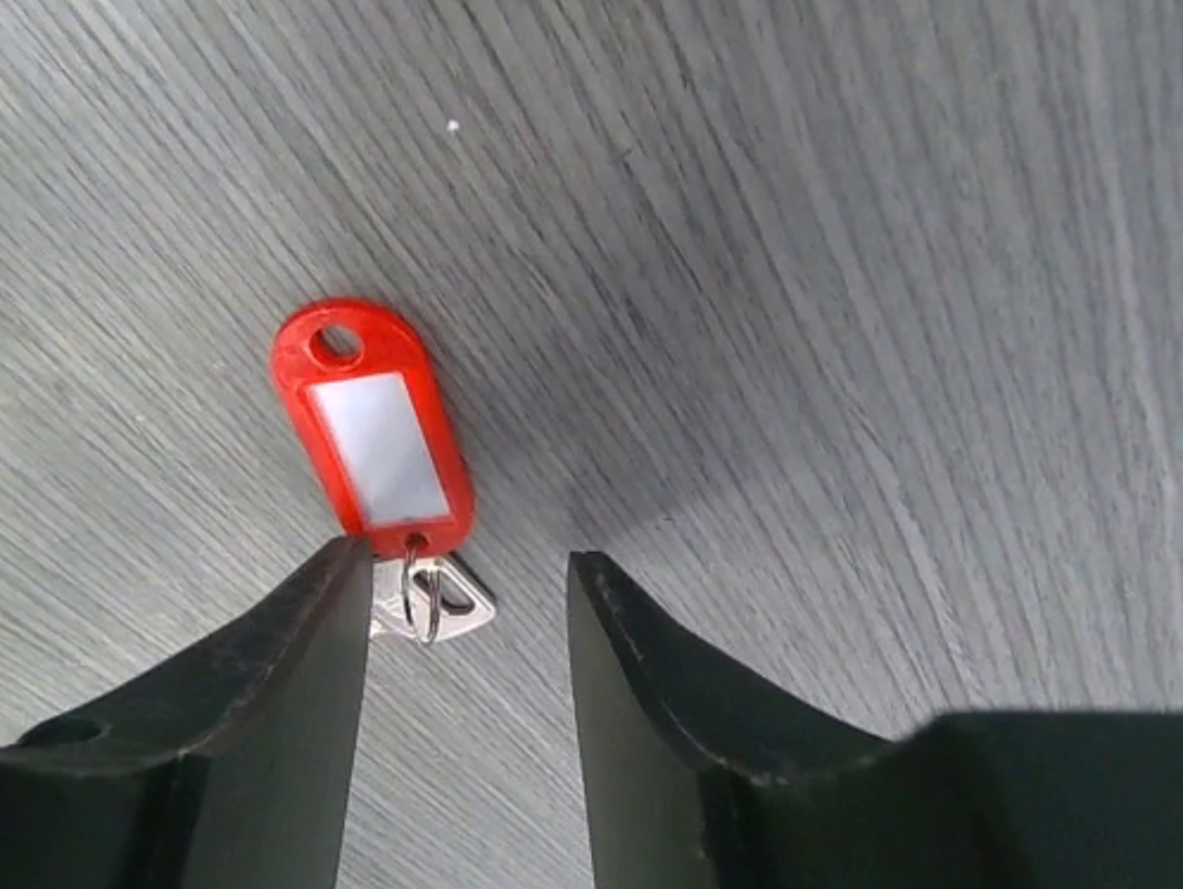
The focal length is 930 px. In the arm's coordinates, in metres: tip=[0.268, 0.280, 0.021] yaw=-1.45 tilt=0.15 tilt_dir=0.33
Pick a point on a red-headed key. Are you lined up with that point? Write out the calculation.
Red-headed key: at (352, 376)
Where the gripper would land: (464, 543)
Gap right in the image ≈ -0.015 m
Gap up in the image ≈ 0.034 m
Image right, in the arm's axes = (cos(yaw), sin(yaw)) = (cos(-1.45), sin(-1.45)) = (0.121, -0.993)
Image up, in the arm's axes = (-sin(yaw), cos(yaw)) = (0.993, 0.121)
Move = gap right × image right + gap up × image up = -0.015 × (0.121, -0.993) + 0.034 × (0.993, 0.121) = (0.032, 0.019) m
Target = tip + move = (0.268, 0.280) + (0.032, 0.019) = (0.300, 0.299) m
Distance to move = √(0.032² + 0.019²) = 0.037 m
Lined up (within 0.02 m)? 0.037 ≥ 0.02, so no
